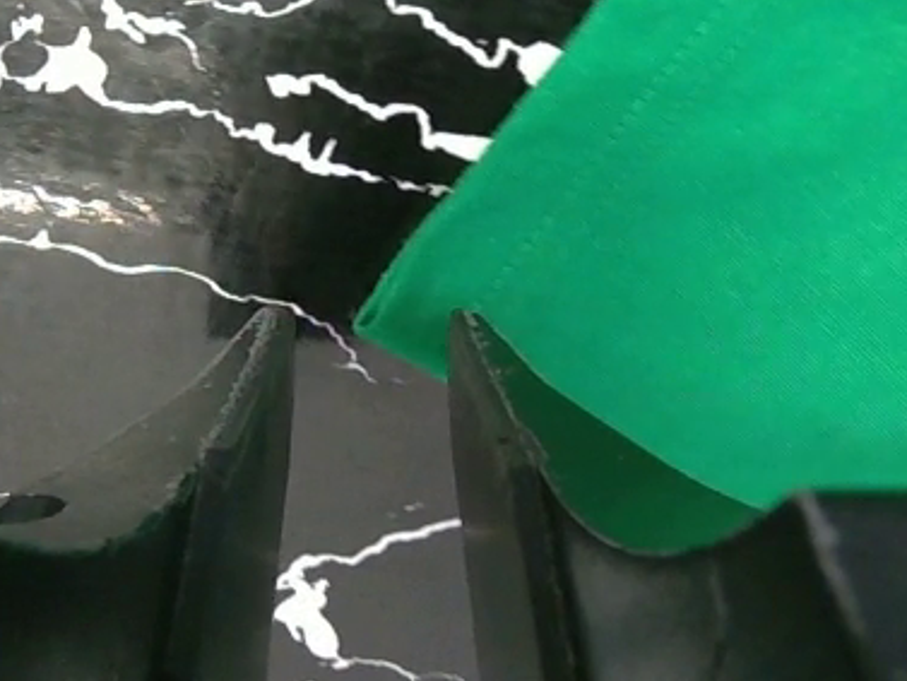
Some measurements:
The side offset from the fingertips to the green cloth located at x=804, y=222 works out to 3 inches right.
